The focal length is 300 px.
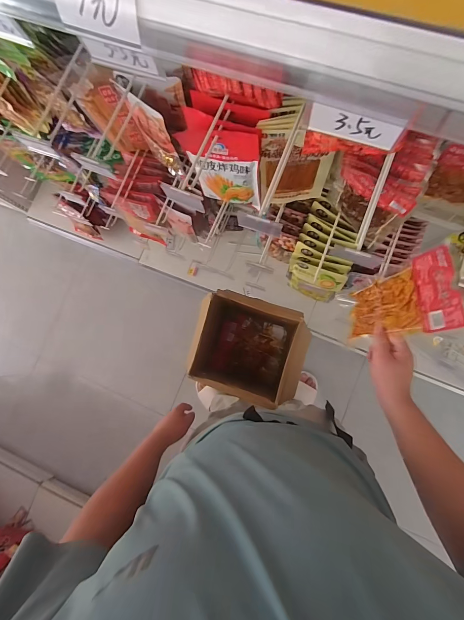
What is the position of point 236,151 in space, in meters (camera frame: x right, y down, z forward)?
(0.009, -0.332, 0.632)

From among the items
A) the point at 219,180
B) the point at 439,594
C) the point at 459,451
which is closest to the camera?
the point at 439,594

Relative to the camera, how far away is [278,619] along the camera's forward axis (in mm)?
206

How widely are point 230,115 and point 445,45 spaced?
498mm

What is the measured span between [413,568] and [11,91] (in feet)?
3.976

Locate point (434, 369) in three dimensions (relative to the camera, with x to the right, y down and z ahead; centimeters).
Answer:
(96.5, 28.4, 143.1)

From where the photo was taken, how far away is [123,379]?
1.959 m

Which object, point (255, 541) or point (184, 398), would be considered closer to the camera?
point (255, 541)

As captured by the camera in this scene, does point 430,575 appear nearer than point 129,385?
Yes

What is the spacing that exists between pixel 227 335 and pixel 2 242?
5.676 ft

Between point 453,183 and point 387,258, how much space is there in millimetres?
217

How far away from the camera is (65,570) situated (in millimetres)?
339

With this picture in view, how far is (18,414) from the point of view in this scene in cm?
174.2

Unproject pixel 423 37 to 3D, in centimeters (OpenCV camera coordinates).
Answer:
(12.2, -17.3, 19.1)

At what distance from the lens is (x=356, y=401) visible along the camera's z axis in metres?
1.488

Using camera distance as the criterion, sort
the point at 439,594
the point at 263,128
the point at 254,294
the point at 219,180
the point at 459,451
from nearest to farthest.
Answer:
the point at 439,594, the point at 263,128, the point at 219,180, the point at 254,294, the point at 459,451

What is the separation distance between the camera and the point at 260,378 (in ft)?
3.491

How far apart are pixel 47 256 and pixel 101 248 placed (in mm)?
481

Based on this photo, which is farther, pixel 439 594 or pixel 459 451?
pixel 459 451

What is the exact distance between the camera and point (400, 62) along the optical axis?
20.4 cm

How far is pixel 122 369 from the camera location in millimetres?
1974

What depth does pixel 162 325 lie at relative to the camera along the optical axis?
80.35 inches

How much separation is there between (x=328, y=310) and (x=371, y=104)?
1284mm
